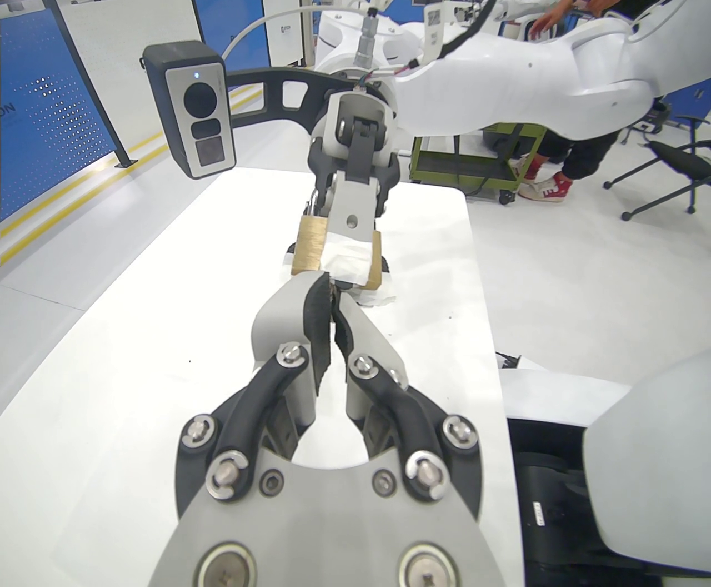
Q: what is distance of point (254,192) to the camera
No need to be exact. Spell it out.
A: sixty centimetres
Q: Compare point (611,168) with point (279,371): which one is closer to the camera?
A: point (279,371)
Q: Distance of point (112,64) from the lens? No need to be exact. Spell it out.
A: one hundred seventy-three centimetres
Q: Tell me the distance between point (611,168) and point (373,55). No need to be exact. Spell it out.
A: three hundred twenty-five centimetres
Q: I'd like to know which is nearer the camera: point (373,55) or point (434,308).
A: point (373,55)
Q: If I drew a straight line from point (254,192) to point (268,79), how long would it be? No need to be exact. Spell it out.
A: forty-seven centimetres
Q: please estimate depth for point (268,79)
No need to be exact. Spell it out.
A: seventeen centimetres
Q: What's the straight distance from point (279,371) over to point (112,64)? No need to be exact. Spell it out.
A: two hundred eighty-eight centimetres
